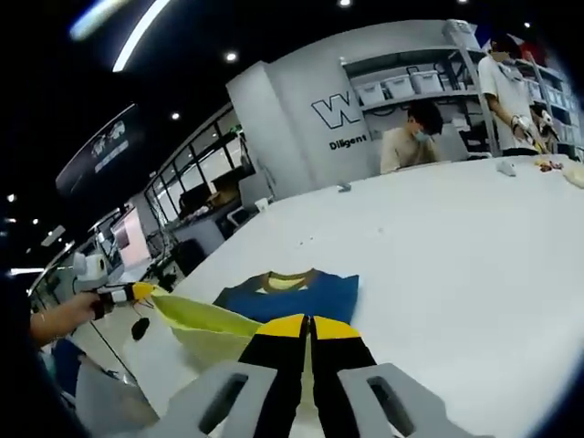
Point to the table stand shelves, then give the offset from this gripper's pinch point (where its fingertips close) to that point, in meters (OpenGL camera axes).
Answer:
[420,96], offset (1.190, 1.397, -1.202)

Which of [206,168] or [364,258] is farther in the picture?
[206,168]

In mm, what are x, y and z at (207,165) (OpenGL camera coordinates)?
(-2150, 1442, -3880)

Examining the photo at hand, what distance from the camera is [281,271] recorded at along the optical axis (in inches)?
19.34

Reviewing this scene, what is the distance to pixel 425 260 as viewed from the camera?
322 millimetres

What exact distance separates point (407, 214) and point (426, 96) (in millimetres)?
1795

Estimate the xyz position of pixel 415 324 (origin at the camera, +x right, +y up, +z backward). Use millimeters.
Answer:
(166, -140, -220)

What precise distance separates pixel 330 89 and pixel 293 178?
1399 millimetres

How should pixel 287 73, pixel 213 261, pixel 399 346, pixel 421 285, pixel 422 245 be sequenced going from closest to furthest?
pixel 399 346 < pixel 421 285 < pixel 422 245 < pixel 213 261 < pixel 287 73

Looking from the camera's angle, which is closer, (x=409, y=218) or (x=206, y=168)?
(x=409, y=218)

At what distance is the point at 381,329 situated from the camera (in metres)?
0.240

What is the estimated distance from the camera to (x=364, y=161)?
2.450 meters

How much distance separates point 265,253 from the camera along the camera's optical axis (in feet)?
2.048

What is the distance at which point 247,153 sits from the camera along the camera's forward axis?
2.543m

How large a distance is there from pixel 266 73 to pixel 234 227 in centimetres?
223.1

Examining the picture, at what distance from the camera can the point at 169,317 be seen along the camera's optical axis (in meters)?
0.225

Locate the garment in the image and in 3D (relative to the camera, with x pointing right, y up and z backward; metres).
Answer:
(292, 293), at (-0.018, -0.130, -0.373)

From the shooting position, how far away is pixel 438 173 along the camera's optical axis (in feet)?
2.265

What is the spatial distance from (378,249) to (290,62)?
9.763 feet
